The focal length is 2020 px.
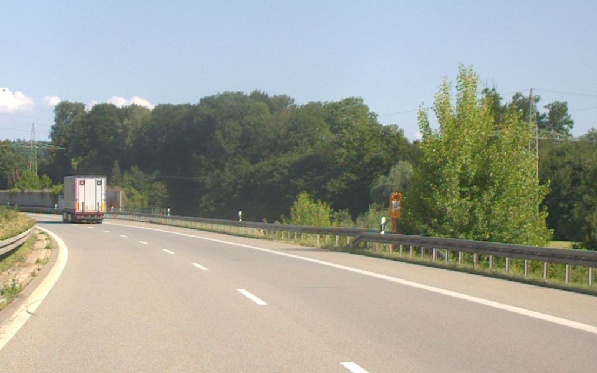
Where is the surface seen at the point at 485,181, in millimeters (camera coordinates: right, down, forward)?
(6254, -172, 68135)

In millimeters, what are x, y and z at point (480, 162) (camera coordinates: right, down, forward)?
(6074, -813, 68021)

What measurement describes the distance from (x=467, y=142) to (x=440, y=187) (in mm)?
2921

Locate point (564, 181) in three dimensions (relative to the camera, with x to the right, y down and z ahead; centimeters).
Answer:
(906, -16, 6939)

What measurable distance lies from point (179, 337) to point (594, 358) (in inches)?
210

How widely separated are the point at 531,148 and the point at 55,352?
48.4 metres

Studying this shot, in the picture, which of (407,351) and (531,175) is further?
(531,175)

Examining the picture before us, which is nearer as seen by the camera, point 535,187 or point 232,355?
point 232,355

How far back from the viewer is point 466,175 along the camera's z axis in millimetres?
66397

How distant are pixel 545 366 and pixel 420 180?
51173 millimetres

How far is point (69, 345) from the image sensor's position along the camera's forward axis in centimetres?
2193

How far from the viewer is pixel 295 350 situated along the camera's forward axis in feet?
69.4

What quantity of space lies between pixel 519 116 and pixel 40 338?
4724 cm

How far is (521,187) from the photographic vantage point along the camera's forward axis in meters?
67.8

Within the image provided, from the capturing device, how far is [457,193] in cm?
6718

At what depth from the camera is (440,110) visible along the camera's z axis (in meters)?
69.4

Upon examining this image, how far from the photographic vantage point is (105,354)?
20702 millimetres

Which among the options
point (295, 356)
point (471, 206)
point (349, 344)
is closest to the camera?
point (295, 356)

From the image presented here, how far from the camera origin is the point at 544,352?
21.2 m

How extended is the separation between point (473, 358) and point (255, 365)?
2.47 metres

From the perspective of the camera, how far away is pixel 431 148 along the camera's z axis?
230ft

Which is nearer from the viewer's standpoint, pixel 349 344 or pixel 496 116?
pixel 349 344

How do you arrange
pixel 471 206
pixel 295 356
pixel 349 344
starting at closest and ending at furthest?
1. pixel 295 356
2. pixel 349 344
3. pixel 471 206
